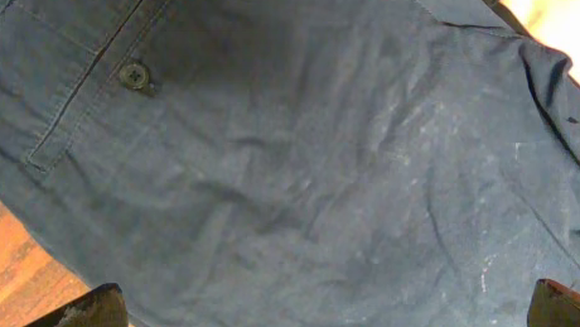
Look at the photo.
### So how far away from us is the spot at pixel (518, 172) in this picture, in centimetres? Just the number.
25.5

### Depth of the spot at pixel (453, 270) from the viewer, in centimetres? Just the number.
25.2

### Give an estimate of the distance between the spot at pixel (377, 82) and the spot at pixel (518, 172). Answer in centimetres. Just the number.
11.0

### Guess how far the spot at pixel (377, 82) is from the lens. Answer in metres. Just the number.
0.251

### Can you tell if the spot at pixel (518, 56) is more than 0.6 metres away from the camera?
no

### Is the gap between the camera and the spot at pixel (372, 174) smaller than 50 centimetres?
yes

